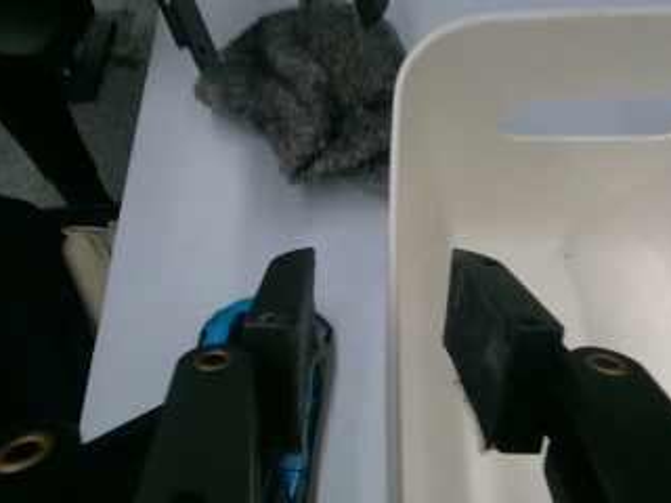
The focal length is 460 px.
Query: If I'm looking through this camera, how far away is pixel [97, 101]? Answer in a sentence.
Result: The camera depth at pixel [97, 101] is 120.8 cm.
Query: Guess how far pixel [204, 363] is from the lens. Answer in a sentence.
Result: The camera's distance to pixel [204, 363] comes out to 6.9 cm.
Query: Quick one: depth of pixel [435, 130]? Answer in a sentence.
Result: Relative to the camera, pixel [435, 130] sits at a depth of 19.5 cm.
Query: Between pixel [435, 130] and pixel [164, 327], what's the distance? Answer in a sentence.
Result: The direct distance between pixel [435, 130] and pixel [164, 327] works out to 18.7 cm.
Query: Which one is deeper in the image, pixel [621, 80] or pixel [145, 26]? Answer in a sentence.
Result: Between pixel [145, 26] and pixel [621, 80], the object deeper in the scene is pixel [145, 26].
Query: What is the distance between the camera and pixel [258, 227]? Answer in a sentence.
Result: From the viewpoint of this photo, pixel [258, 227] is 28.9 cm away.
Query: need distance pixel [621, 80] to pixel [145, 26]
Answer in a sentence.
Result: Pixel [145, 26] lies at a distance from pixel [621, 80] of about 142.4 cm.
